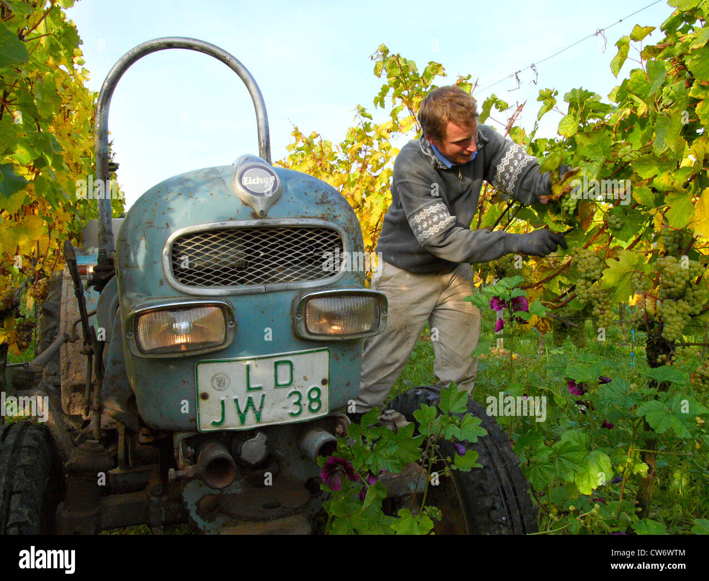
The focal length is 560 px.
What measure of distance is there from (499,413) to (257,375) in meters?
1.26

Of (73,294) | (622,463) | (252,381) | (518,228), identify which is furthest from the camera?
(518,228)

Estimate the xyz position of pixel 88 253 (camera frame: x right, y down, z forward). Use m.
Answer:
(-1.47, -0.21, 3.06)

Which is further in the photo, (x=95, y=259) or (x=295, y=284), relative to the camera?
(x=95, y=259)

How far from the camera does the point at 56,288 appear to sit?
4977 mm

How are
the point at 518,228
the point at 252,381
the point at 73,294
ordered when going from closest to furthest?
the point at 252,381, the point at 73,294, the point at 518,228

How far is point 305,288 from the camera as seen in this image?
5.48 ft

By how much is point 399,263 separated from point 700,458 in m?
1.86

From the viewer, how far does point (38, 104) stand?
2.28 metres

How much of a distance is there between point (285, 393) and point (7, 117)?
1.53 m

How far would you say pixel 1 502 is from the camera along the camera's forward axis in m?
1.69

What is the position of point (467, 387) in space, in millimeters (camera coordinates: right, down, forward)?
(579, 495, 2854)

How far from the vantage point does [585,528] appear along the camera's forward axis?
89.2 inches

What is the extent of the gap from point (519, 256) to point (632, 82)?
3.05ft

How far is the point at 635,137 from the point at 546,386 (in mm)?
1375

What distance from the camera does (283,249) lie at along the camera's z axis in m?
1.67

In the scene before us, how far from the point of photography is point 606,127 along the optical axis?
215 cm

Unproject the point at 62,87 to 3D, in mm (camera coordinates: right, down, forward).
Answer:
(-2186, -1522, 4150)

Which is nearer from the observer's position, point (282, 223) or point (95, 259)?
point (282, 223)

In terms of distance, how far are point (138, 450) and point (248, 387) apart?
0.73 meters

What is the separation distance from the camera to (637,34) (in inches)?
84.7

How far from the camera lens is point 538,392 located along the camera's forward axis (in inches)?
114

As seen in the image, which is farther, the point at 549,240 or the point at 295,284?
the point at 549,240
